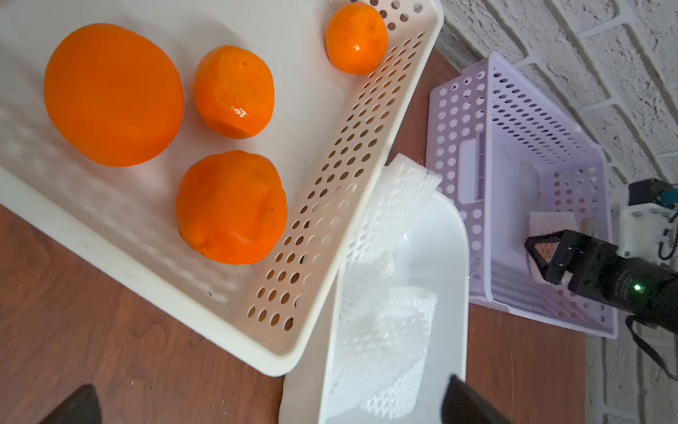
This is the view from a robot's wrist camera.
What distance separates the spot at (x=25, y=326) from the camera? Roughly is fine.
Approximately 7 inches
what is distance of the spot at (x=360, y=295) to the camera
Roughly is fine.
Approximately 11 inches
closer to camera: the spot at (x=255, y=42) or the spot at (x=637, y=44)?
The spot at (x=255, y=42)
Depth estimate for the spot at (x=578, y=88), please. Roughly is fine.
Approximately 22 inches
